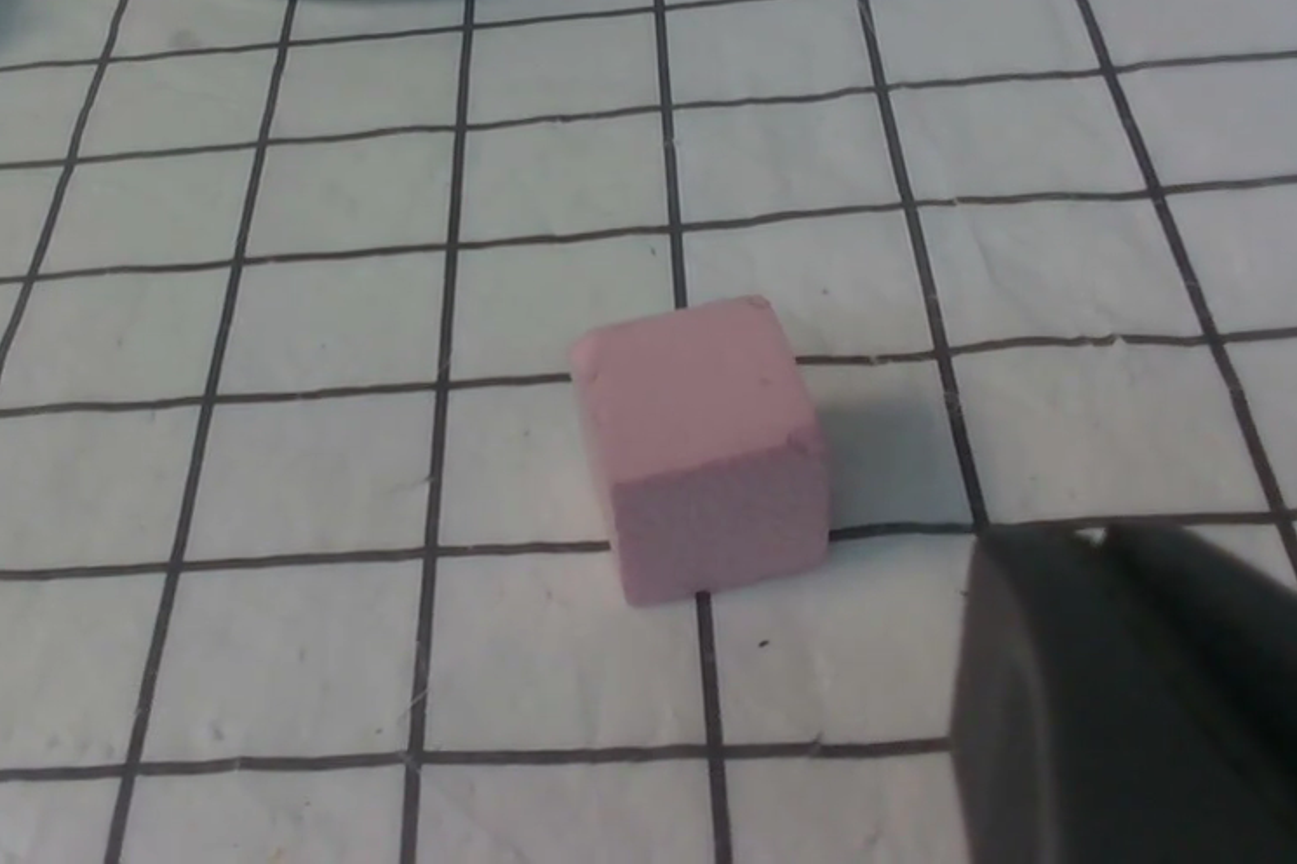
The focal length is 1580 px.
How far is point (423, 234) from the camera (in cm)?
34.4
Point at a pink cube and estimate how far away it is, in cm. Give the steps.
Location: (698, 448)
Endpoints: (675, 310), (736, 587)
Size in the image = √((736 − 675)² + (587 − 310)²) = 284 px
True size ≈ 4.8 cm
Distance from the camera = focal length × true size ÷ size in the image = 1580 × 4.8 ÷ 284 = 26.7 cm
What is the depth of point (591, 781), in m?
0.25
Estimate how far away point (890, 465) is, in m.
0.28
